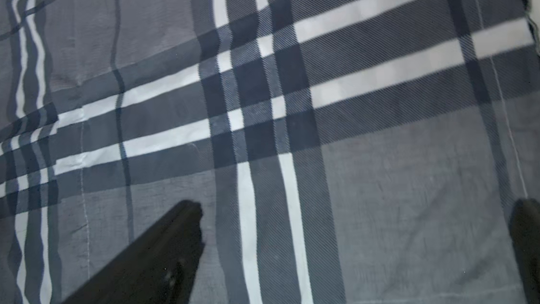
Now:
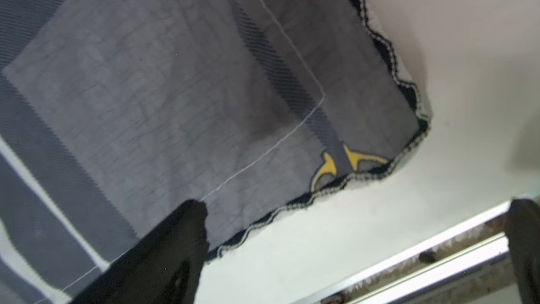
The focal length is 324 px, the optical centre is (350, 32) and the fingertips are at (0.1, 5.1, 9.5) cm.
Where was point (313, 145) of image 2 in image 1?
out of view
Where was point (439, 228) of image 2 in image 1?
out of view
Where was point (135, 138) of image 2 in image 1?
[382, 228]
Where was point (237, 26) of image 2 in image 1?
[500, 199]
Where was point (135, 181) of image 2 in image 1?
[366, 258]
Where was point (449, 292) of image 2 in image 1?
out of view
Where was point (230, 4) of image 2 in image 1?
[499, 182]
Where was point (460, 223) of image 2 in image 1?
out of view
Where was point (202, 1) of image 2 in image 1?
[476, 169]
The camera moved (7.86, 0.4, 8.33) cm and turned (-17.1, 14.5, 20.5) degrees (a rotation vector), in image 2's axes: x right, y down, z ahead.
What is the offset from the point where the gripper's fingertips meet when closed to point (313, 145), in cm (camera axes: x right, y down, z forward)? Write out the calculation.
Same point in image 1: out of view, so can't triangulate
Depth by eye ≈ 11.7 cm
Right of the camera ≈ -1.3 cm
Down from the camera ≈ 3.8 cm
From the fingertips = (right, down, depth) - fingertips = (-1.3, 3.8, 11.7) - (0.1, 5.1, 9.5) = (-1.4, -1.3, 2.2) cm
Between the fingers? no
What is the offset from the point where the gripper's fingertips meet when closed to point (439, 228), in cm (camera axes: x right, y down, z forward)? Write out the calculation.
Same point in image 1: out of view, so can't triangulate
Depth by eye ≈ 12.0 cm
Right of the camera ≈ 3.3 cm
Down from the camera ≈ 6.8 cm
From the fingertips = (right, down, depth) - fingertips = (3.3, 6.8, 12.0) - (0.1, 5.1, 9.5) = (3.2, 1.7, 2.5) cm
Between the fingers? no
